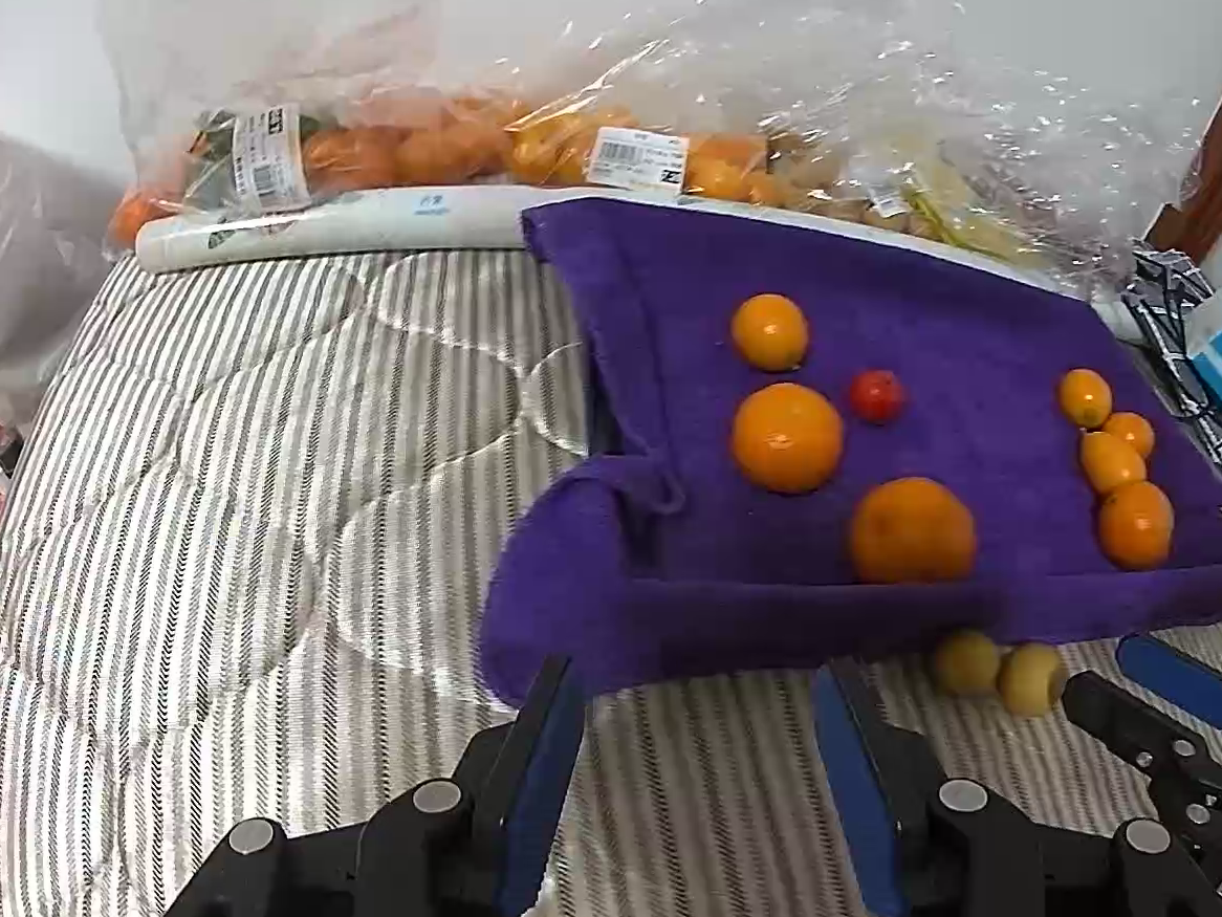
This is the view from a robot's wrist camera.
Question: Suppose the photo fades out column by column, beginning on the right. Is the small red fruit at <875, 394> gone before the middle of the picture?
Answer: Yes

Question: Of the two upright gridlines in a rule-of-thirds overlay, which one, left or right, is closer to the small red fruit at <875, 394>?
Answer: Right

